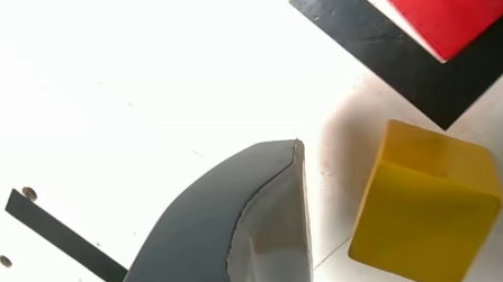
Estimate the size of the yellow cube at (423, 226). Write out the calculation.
Actual size ≈ 5.3 cm
Opposite edges: (407, 276), (453, 139)
Size in the image = √((453 - 407)² + (276 - 139)²) = 145 px
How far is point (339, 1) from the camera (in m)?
0.156
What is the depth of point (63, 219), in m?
0.241
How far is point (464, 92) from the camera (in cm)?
16.0
